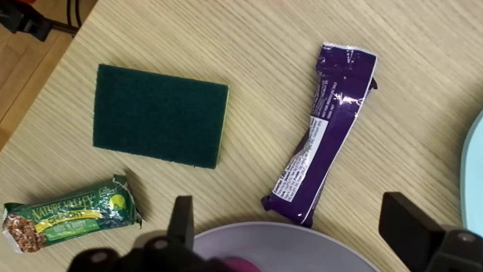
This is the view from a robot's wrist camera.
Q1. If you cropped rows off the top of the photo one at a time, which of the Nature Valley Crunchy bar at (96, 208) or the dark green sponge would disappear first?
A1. The dark green sponge.

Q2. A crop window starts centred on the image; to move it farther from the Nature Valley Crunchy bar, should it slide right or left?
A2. Right.

